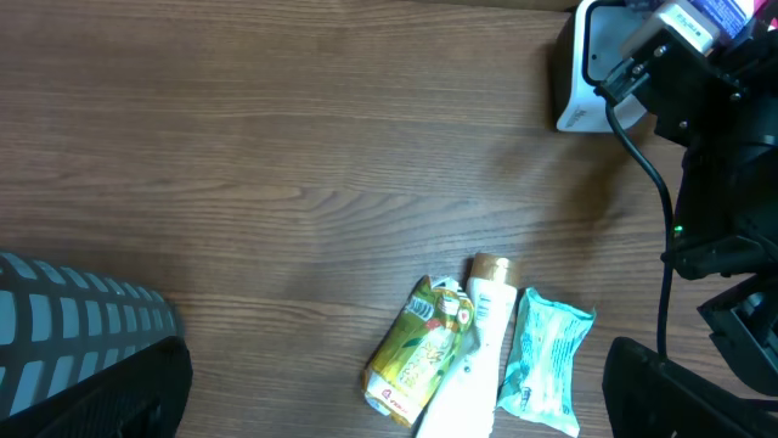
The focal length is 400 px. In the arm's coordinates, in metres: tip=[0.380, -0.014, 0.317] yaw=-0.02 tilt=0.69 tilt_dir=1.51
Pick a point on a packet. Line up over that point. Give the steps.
Packet: pixel (415, 357)
Spot straight below the gripper: (378, 325)
Gap right in the image ≈ 0.035 m
Gap up in the image ≈ -0.026 m
Image right, in the arm's axes = (cos(yaw), sin(yaw)) = (cos(-0.02), sin(-0.02)) = (1.000, -0.020)
Image up, in the arm's axes = (-sin(yaw), cos(yaw)) = (0.020, 1.000)
Move = gap right × image right + gap up × image up = 0.035 × (1.000, -0.020) + (-0.026) × (0.020, 1.000) = (0.034, -0.027) m
Goal = tip + move = (0.380, -0.014) + (0.034, -0.027) = (0.414, -0.041) m
Distance to move = √(0.034² + (-0.027)²) = 0.043 m
Already lined up (within 0.02 m)? 0.043 ≥ 0.02, so no
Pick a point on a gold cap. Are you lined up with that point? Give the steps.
Gold cap: pixel (495, 268)
Spot straight below the gripper: (378, 325)
Gap right in the image ≈ 0.110 m
Gap up in the image ≈ 0.055 m
Image right, in the arm's axes = (cos(yaw), sin(yaw)) = (cos(-0.02), sin(-0.02)) = (1.000, -0.020)
Image up, in the arm's axes = (-sin(yaw), cos(yaw)) = (0.020, 1.000)
Move = gap right × image right + gap up × image up = 0.110 × (1.000, -0.020) + 0.055 × (0.020, 1.000) = (0.111, 0.053) m
Goal = tip + move = (0.380, -0.014) + (0.111, 0.053) = (0.491, 0.039) m
Distance to move = √(0.111² + 0.053²) = 0.123 m
Lined up (within 0.02 m)? 0.123 ≥ 0.02, so no
